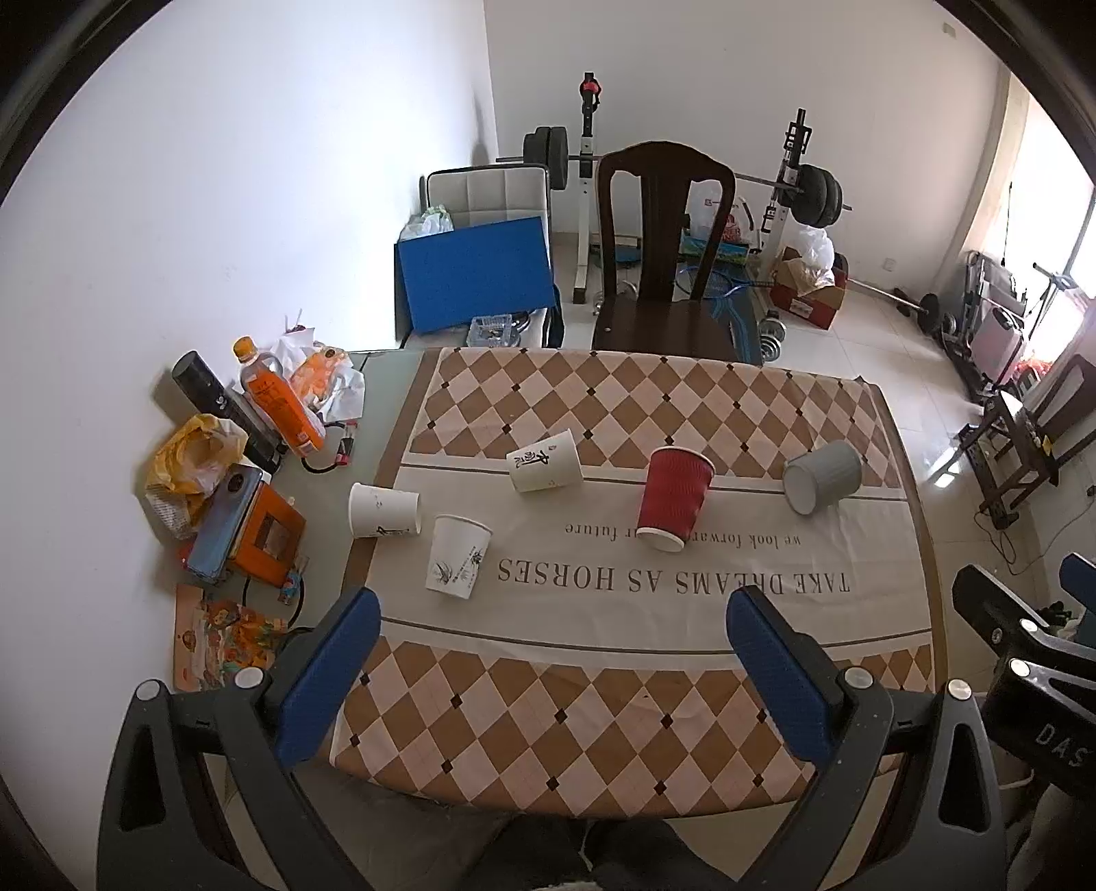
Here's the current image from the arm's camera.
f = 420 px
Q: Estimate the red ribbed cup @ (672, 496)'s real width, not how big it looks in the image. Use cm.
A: 7.6 cm
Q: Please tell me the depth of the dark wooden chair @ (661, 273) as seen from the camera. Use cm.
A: 123.3 cm
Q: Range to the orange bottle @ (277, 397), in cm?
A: 50.3 cm
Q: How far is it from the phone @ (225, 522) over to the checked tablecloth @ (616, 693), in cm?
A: 52.3 cm
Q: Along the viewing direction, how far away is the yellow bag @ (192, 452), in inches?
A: 16.8 in
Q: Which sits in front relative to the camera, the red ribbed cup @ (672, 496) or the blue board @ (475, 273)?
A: The red ribbed cup
